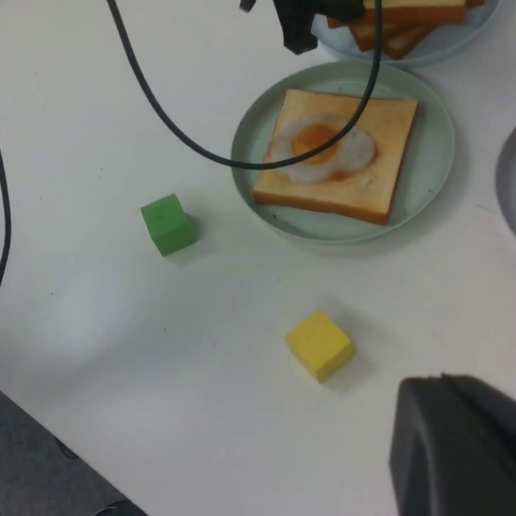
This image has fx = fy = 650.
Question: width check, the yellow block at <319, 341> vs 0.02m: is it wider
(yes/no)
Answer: yes

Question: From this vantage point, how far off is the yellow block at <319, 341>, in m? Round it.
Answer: 0.48m

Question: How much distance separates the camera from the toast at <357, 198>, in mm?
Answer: 535mm

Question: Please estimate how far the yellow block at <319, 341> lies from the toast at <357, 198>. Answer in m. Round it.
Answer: 0.13m

